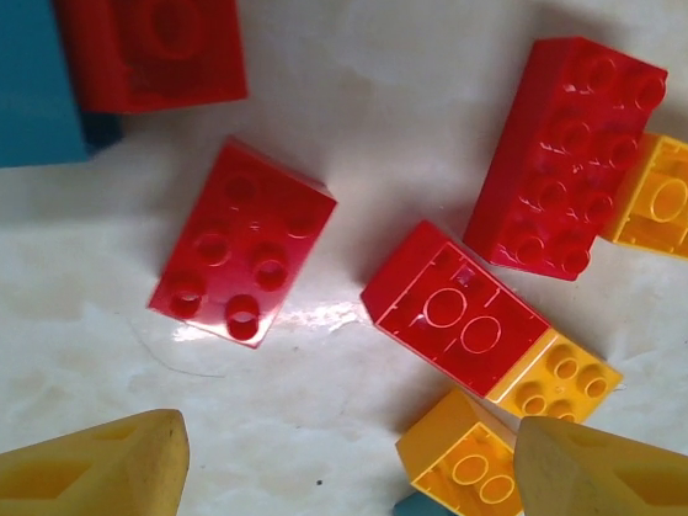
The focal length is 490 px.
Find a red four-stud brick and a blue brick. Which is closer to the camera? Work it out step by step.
Red four-stud brick: at (244, 241), depth ≈ 12.3 cm
Blue brick: at (19, 72), depth ≈ 9.0 cm
Compare the depths: 9.0 < 12.3
Closer: blue brick
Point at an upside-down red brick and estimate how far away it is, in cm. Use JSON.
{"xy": [456, 309], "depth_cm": 14.0}
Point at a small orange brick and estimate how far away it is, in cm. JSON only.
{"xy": [556, 378], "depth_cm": 15.6}
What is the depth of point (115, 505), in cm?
6.8
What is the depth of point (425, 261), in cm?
13.3
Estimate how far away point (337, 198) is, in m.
0.144
